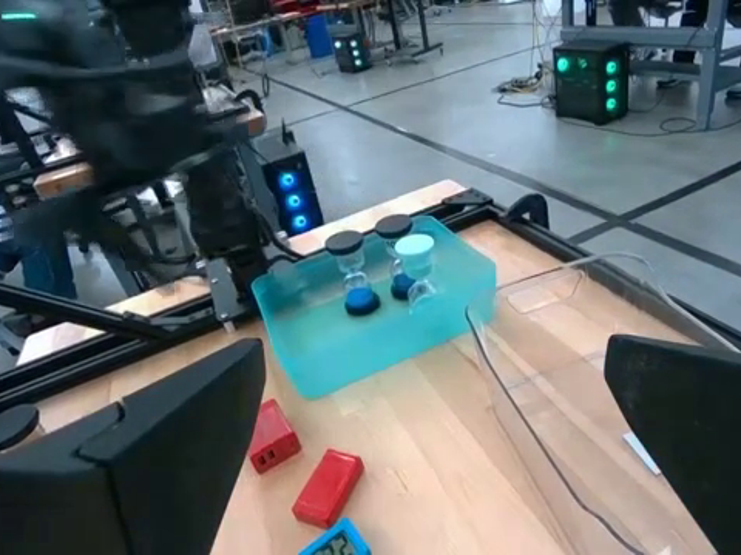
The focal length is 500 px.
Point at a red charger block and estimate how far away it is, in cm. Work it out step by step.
Position in the image: (323, 498)
Edges: (309, 523), (346, 453)
Size in pixels = sqrt((346 - 309)^2 + (523 - 453)^2) = 79 px
True size ≈ 6.2 cm
Depth = focal length * true size / size in pixels = 500 * 6.2 / 79 = 39.2 cm
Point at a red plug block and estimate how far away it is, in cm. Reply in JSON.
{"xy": [275, 446], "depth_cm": 45.5}
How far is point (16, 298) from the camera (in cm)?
56.5
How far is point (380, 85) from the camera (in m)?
5.247
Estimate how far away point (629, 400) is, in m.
0.099
